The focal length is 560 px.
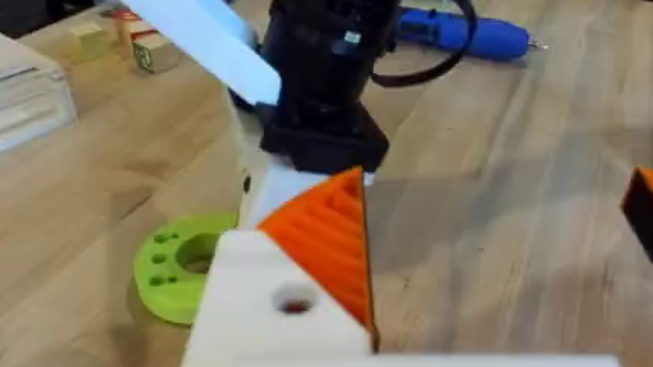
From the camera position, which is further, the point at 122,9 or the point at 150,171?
the point at 122,9

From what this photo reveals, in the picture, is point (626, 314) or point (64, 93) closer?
point (626, 314)

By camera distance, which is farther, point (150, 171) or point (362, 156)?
point (150, 171)

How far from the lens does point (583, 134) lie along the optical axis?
1.723 feet

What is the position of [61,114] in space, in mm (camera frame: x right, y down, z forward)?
(-236, -62, 517)

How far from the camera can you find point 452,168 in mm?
479

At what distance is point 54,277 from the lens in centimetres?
37.9

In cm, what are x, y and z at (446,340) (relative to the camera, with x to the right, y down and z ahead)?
(7.4, 9.7, 34.2)

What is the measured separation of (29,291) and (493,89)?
46.5 cm

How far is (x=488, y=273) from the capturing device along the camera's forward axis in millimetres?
384

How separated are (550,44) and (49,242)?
23.54 inches

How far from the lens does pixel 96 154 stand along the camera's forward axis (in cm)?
48.7

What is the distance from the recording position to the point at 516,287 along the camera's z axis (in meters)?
0.374

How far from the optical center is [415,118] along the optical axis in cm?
54.4

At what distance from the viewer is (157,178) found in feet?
1.515

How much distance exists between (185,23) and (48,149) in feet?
1.040

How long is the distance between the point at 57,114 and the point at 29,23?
8.572 feet
